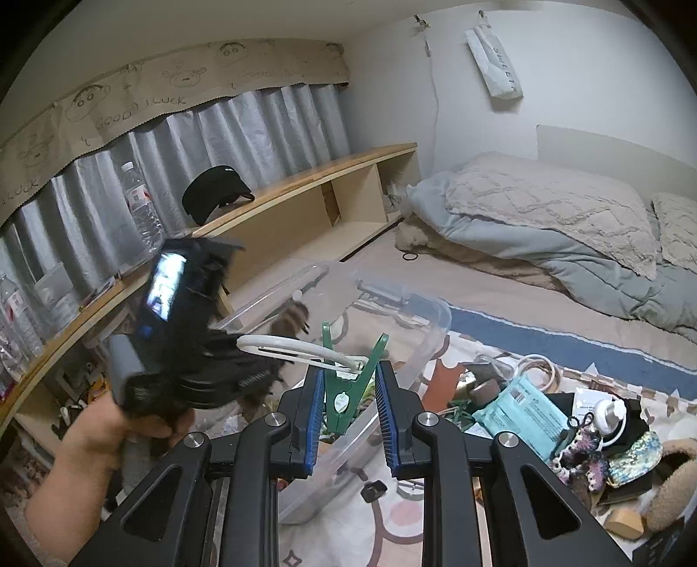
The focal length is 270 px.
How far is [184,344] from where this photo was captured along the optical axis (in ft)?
0.42

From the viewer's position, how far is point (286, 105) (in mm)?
854

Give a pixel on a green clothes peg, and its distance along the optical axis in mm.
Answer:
[344,388], 115 mm

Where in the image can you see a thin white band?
(288, 345)

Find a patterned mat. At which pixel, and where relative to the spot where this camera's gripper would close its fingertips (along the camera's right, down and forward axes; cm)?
(392,524), offset (5.5, 26.5, 13.7)

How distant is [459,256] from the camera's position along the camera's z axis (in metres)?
0.75

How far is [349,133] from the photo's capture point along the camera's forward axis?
1226 mm

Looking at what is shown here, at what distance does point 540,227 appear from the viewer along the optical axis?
54.5 cm

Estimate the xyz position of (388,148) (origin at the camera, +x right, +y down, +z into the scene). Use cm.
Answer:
(16.4, -66.8, 104.5)

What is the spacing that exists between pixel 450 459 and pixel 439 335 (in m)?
0.26

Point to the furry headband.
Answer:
(292,318)

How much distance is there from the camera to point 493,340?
0.49 m

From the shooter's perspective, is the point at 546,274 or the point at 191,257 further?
the point at 546,274

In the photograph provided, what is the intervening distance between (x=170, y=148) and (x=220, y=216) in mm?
401

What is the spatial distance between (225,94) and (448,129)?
2.910 feet

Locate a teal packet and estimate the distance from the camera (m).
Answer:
(519, 410), 0.288 m

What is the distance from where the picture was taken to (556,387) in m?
0.34

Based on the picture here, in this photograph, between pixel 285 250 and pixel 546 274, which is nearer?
pixel 546 274

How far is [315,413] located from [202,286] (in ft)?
0.32

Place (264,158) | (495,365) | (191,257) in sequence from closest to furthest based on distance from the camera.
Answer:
1. (191,257)
2. (495,365)
3. (264,158)

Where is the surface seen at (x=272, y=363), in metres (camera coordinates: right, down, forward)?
(-0.058, 0.047, 0.188)

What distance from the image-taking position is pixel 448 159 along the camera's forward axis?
101.0 centimetres

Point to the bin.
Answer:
(431, 305)
